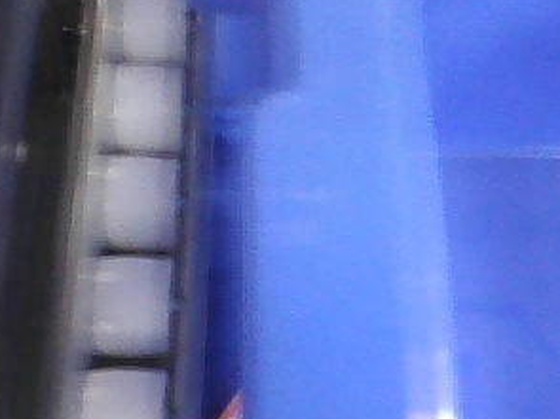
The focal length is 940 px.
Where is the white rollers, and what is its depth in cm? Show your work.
Position in the image: (130, 205)
Endpoints: (99, 202), (177, 202)
Apparent size = 177 - 99 = 78 px
Physical size ~ 2.6 cm
Distance from the camera = focal length * physical size / apparent size = 940 * 2.6 / 78 = 31.3 cm
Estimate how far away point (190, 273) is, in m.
0.299
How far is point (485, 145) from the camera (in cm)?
31.0
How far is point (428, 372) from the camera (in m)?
0.096
